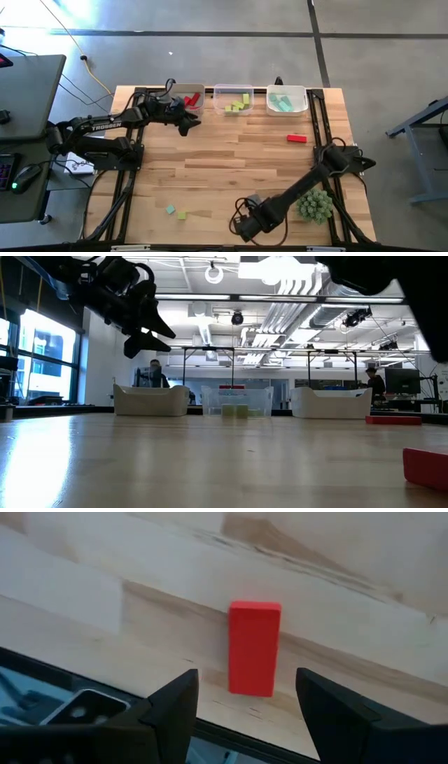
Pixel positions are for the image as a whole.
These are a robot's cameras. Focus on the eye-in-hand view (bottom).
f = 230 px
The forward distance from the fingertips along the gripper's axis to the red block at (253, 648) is 2.9 centimeters.
